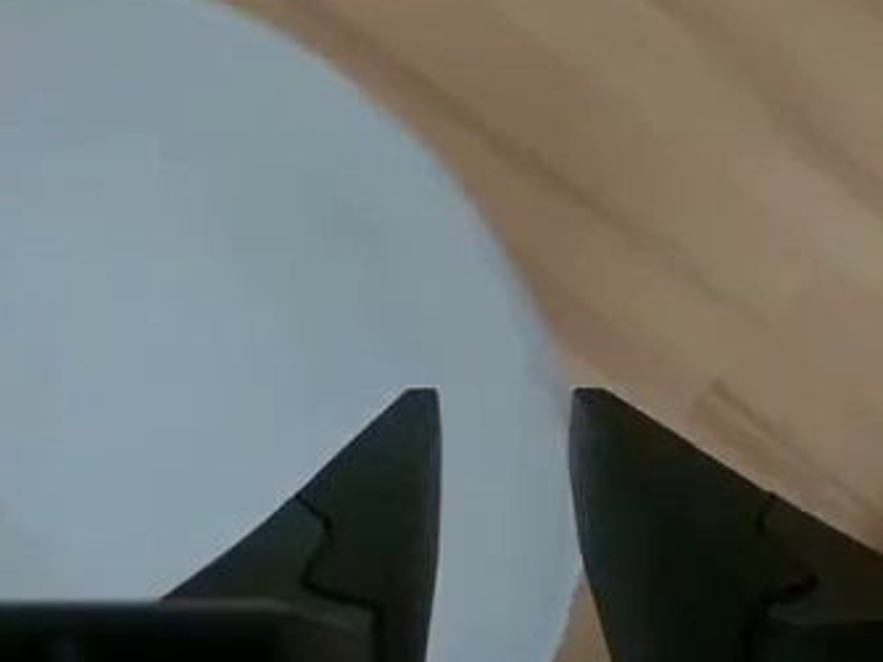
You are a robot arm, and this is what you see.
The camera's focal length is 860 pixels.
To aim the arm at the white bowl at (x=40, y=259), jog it 86 millimetres to the left and 1 millimetre up.
